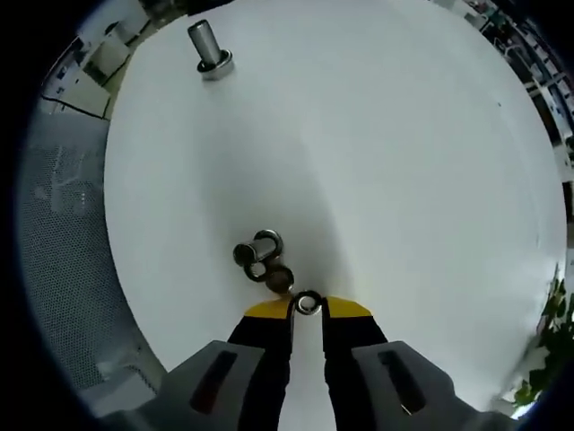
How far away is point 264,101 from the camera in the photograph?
0.133m

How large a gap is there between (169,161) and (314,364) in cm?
20.5

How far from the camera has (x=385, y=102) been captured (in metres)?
0.133

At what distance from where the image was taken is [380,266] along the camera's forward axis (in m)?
0.122

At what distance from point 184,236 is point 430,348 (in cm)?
24.0

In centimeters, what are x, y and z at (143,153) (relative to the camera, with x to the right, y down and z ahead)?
(-15.4, -6.1, 13.1)

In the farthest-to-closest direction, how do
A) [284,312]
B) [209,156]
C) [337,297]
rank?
[209,156] > [337,297] > [284,312]

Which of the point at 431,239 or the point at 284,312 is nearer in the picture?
the point at 284,312

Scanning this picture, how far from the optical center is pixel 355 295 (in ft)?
0.394

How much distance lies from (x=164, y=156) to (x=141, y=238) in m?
0.076

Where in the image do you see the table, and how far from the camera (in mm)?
[377,135], 130 mm

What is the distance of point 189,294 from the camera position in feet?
0.396

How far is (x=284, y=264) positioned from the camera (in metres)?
0.122

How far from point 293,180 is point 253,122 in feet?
0.189

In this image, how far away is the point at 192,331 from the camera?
0.118 meters

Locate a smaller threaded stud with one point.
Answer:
(259, 247)

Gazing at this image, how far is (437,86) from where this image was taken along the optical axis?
13.6 centimetres

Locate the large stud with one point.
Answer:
(206,47)

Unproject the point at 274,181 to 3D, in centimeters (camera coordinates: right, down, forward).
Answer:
(-1.7, -2.2, 12.7)
